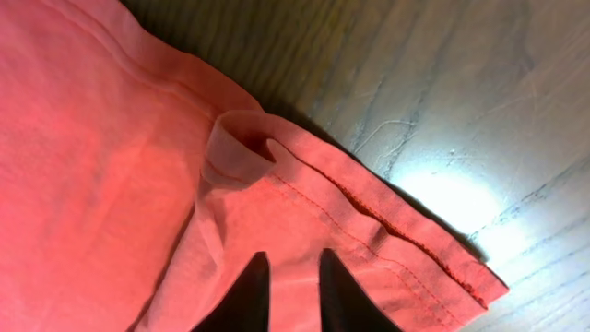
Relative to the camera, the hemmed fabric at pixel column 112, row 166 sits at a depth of 14cm.
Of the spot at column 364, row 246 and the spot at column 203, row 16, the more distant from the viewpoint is the spot at column 364, row 246.
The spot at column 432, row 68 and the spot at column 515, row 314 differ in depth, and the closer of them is the spot at column 432, row 68.
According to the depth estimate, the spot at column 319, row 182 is 13cm from the camera.
